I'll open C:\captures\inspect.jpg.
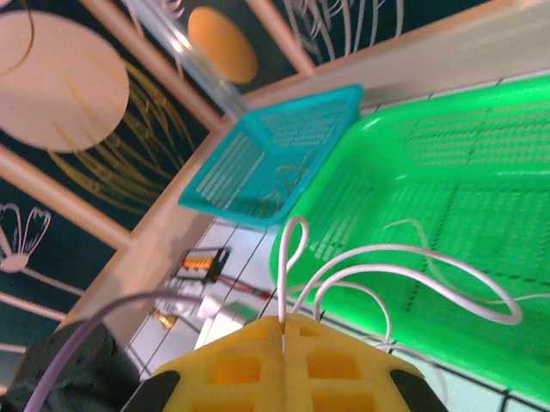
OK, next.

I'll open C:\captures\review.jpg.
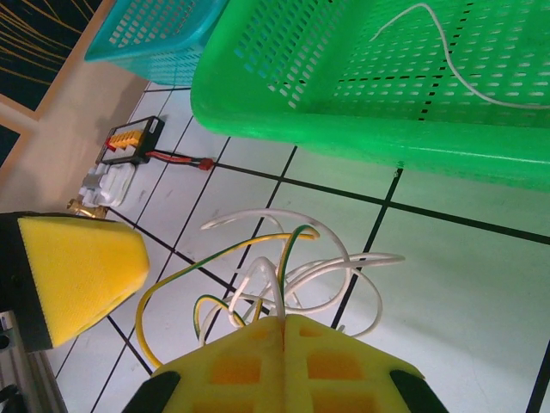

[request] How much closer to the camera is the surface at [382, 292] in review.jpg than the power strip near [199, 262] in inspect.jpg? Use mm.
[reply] 446 mm
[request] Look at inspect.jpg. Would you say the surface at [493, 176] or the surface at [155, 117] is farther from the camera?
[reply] the surface at [155, 117]
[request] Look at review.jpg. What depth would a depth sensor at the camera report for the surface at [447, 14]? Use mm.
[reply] approximately 245 mm
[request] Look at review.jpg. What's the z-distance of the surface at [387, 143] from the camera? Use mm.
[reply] approximately 120 mm
